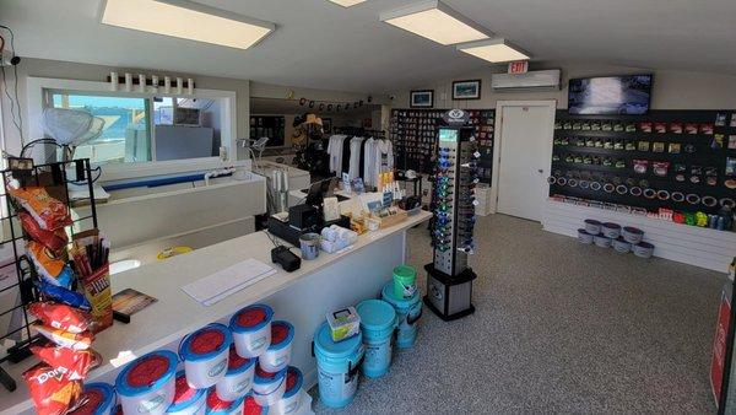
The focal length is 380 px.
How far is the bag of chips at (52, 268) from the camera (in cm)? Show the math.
Edges: (25, 248), (72, 283)
True span ≈ 17.3 cm
Span in the image = √((72 - 25)² + (283 - 248)²) = 59 px
Distance from the camera = focal length · true span / span in the image = 380 · 17.3 / 59 = 111.4 cm
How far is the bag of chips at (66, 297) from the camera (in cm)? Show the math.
Edges: (37, 287), (90, 304)
True span ≈ 16.5 cm
Span in the image = √((90 - 37)² + (304 - 287)²) = 56 px
Distance from the camera = focal length · true span / span in the image = 380 · 16.5 / 56 = 112.0 cm
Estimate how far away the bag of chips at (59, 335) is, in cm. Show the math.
Edges: (33, 328), (93, 337)
True span ≈ 17.5 cm
Span in the image = √((93 - 33)² + (337 - 328)²) = 61 px
Distance from the camera = focal length · true span / span in the image = 380 · 17.5 / 61 = 109.0 cm
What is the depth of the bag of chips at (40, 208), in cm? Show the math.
Edges: (19, 187), (63, 227)
True span ≈ 17.3 cm
Span in the image = √((63 - 19)² + (227 - 187)²) = 59 px
Distance from the camera = focal length · true span / span in the image = 380 · 17.3 / 59 = 111.4 cm
